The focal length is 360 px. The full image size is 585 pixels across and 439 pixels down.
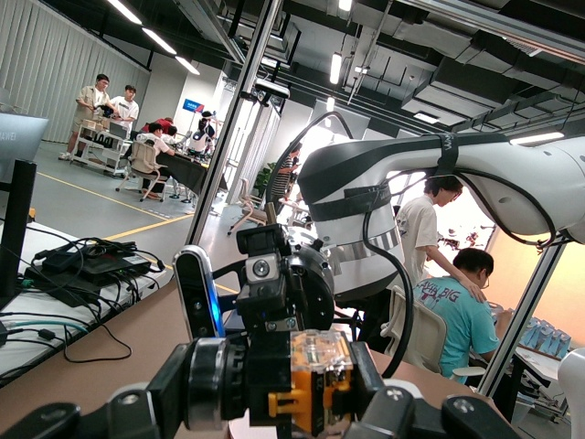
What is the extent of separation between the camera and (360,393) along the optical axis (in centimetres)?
12.3

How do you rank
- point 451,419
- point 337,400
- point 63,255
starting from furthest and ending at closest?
1. point 63,255
2. point 337,400
3. point 451,419

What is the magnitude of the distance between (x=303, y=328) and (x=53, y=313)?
0.80m

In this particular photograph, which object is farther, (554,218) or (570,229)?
(570,229)

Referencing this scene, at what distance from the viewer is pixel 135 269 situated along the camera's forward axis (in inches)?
44.77

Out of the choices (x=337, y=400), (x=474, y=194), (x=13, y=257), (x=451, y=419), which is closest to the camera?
(x=451, y=419)

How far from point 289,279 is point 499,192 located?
295 mm

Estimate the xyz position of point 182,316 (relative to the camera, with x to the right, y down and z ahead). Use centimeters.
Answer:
(-33.0, 27.3, 103.1)

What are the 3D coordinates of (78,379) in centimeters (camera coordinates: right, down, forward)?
(-41.4, 29.6, 66.7)

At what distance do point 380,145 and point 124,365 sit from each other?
2.294ft

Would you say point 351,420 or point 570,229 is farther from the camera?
point 570,229

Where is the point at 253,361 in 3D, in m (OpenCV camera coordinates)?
(-0.015, 0.049, 0.126)

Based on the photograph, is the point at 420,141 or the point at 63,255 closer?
the point at 420,141

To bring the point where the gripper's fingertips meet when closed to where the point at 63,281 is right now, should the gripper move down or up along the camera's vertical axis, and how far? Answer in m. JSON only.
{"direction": "down", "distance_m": 0.091}

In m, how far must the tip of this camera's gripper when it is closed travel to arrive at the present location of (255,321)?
0.09

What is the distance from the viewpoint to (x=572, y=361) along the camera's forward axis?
29.55 inches

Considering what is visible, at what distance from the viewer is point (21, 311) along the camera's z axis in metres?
0.80

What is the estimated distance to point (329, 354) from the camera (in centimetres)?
13.0

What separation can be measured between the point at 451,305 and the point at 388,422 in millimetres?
1893

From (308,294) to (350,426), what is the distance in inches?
7.90

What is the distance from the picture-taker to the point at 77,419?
10.6 cm

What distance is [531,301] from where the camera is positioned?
3.943 ft

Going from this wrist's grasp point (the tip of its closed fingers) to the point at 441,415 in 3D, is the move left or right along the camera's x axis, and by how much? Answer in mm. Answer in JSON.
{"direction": "right", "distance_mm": 54}

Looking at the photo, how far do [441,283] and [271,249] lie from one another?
1.88 m

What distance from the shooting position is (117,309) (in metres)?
0.96

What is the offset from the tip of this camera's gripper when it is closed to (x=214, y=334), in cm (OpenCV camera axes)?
(-4.7, 1.7, 8.7)

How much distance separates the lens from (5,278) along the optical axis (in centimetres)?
80.7
